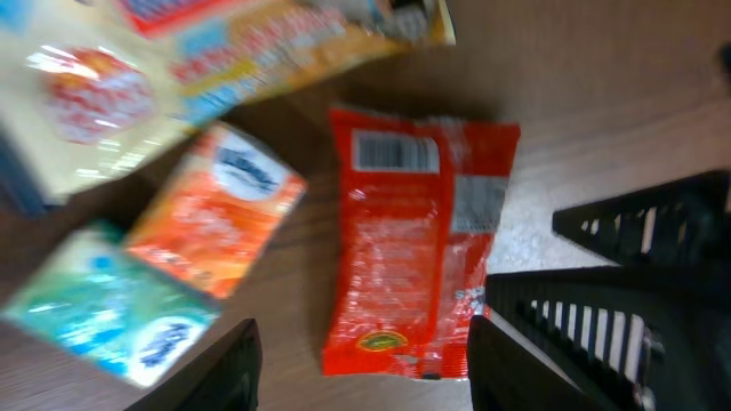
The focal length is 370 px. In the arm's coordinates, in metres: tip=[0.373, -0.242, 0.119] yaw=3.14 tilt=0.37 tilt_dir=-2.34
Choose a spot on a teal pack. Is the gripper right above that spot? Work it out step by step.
Teal pack: at (99, 306)
Where the gripper would land: (307, 223)
Error right in the picture ≈ -0.099 m
Error up in the picture ≈ -0.028 m
Picture right, in the arm's axes = (cos(yaw), sin(yaw)) = (cos(3.14), sin(3.14)) = (-1.000, 0.002)
Picture up, in the arm's axes = (-sin(yaw), cos(yaw)) = (-0.002, -1.000)
Move = error right × picture right + error up × picture up = -0.099 × (-1.000, 0.002) + (-0.028) × (-0.002, -1.000) = (0.099, 0.028) m
Target = tip + move = (0.373, -0.242) + (0.099, 0.028) = (0.472, -0.214) m
Distance to move = √(0.099² + 0.028²) = 0.103 m
Lined up (within 0.02 m)? 0.103 ≥ 0.02, so no
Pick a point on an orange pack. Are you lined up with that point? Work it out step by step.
Orange pack: at (425, 170)
Where the gripper would land: (307, 223)
Error right in the picture ≈ 0.058 m
Error up in the picture ≈ 0.033 m
Picture right, in the arm's axes = (cos(yaw), sin(yaw)) = (cos(3.14), sin(3.14)) = (-1.000, 0.002)
Picture up, in the arm's axes = (-sin(yaw), cos(yaw)) = (-0.002, -1.000)
Move = error right × picture right + error up × picture up = 0.058 × (-1.000, 0.002) + 0.033 × (-0.002, -1.000) = (-0.058, -0.033) m
Target = tip + move = (0.373, -0.242) + (-0.058, -0.033) = (0.315, -0.275) m
Distance to move = √((-0.058)² + (-0.033)²) = 0.067 m
Lined up (within 0.02 m)? 0.067 ≥ 0.02, so no
